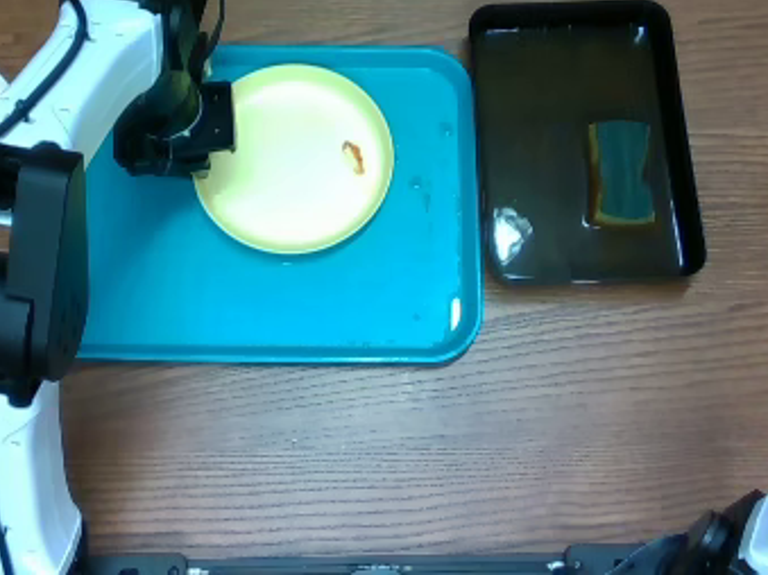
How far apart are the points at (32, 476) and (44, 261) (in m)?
0.17
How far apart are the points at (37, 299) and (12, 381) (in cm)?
5.3
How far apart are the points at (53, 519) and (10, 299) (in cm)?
21.0
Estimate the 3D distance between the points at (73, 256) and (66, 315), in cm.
3.2
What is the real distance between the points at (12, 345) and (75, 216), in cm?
7.2
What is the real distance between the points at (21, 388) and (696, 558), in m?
0.48
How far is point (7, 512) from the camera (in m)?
0.62
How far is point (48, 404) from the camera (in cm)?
60.8
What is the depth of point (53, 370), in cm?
53.1
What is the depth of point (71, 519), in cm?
68.8
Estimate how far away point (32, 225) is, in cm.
51.0
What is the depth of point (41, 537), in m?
0.65
